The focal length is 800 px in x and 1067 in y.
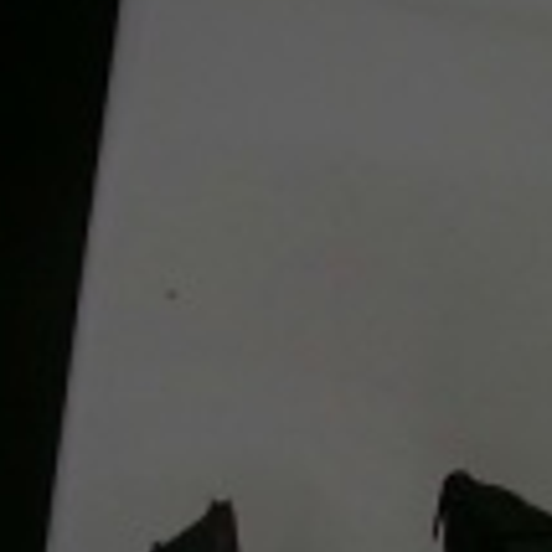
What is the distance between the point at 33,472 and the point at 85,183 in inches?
2.23

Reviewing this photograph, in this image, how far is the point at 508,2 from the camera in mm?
228

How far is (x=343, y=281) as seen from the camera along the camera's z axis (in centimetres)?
20.1

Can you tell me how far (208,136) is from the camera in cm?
21.1

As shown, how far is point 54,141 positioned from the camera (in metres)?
0.211

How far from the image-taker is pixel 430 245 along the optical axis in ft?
0.671

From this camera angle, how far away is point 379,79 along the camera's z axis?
21.9cm

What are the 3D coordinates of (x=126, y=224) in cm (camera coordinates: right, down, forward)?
(-3.7, -0.9, 20.3)

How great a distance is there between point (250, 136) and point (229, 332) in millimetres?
41

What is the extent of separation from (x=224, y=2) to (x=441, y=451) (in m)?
0.108

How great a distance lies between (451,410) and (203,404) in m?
0.060

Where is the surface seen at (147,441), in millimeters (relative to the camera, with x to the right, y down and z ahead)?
(-30, 29, 187)

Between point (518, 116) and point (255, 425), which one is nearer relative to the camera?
point (255, 425)

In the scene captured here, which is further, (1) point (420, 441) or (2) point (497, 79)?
(2) point (497, 79)

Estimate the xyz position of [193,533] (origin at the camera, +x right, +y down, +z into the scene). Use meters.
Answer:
(-0.013, 0.031, 0.125)

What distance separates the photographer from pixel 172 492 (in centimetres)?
18.3

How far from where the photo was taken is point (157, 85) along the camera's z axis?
0.215 meters

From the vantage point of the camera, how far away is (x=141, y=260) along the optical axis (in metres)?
0.200

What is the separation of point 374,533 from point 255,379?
40 mm

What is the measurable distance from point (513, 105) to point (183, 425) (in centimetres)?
11.0
